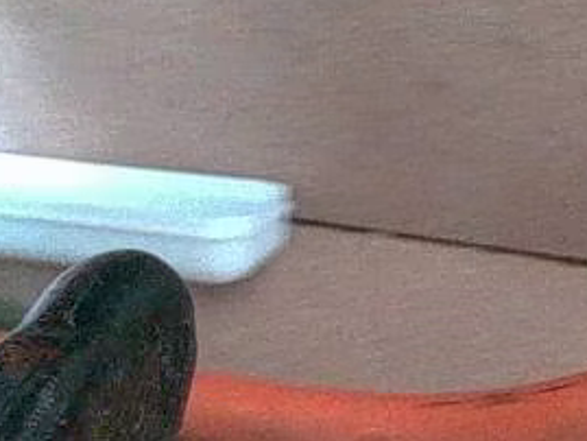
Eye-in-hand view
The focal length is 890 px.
Query: Taking depth into account, what's the distance between the surface at (282,335) and the surface at (481,228)? Give it in mm. Number only.
Result: 82
Query: Taking depth into account, what's the distance between the surface at (112,20) and the surface at (112,260)? Give it in mm. Number only.
Result: 220
Query: Taking depth into account, what's the distance between the surface at (332,223) and the surface at (550,29)? Give it in mm. Number only.
Result: 113
Query: does the camera sit more than 100mm from the surface at (282,335)
Reply YES or NO.
Result: YES
Query: What is the distance between the camera and the surface at (112,260)? Give it in mm. Number only.
Result: 98
